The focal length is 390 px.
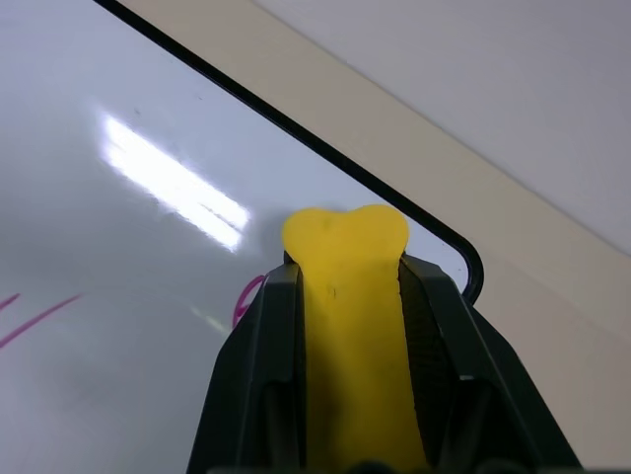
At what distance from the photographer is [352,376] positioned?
0.280 feet

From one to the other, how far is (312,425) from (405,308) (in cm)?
3.3

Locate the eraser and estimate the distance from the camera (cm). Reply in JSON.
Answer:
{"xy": [345, 286], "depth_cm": 9.6}

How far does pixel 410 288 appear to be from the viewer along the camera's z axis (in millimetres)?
87

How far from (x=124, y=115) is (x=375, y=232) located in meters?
0.09

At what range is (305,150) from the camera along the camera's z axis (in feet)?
0.44

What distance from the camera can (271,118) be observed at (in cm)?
13.4

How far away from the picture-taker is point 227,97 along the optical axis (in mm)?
132

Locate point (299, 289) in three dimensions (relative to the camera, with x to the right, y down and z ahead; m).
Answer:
(-0.003, 0.012, 0.087)

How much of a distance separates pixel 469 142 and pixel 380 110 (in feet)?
0.13

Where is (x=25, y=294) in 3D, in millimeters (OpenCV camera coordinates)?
(-80, 16, 107)

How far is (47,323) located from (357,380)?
3.38 inches

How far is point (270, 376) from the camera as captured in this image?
61 millimetres

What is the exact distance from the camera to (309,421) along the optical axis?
3.19 inches

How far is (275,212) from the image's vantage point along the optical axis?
0.406 feet

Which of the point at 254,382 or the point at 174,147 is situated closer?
the point at 254,382

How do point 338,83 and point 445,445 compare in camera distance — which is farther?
point 338,83

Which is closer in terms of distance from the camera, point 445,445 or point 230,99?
point 445,445
